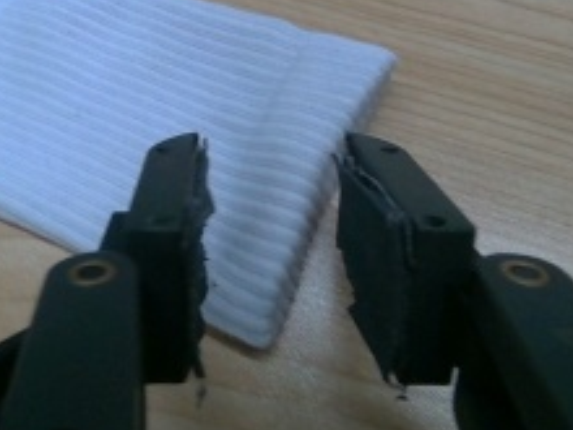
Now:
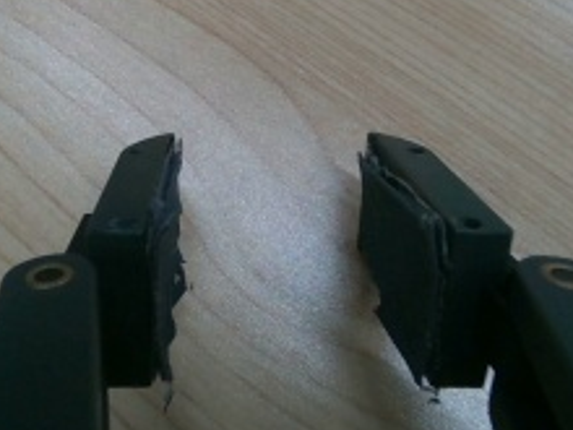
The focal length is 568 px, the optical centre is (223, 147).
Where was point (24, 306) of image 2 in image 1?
on the gripper
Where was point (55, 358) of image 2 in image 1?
on the gripper
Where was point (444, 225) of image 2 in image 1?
on the gripper
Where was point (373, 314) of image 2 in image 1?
on the gripper
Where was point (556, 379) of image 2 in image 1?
on the gripper
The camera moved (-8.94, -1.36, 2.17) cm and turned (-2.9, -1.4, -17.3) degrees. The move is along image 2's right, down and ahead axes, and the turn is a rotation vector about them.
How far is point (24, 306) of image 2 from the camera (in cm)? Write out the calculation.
Same point in image 1: it moves with the camera, so can't triangulate
Estimated depth ≈ 6.2 cm
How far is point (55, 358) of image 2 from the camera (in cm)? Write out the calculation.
Same point in image 1: it moves with the camera, so can't triangulate
Estimated depth ≈ 5.5 cm
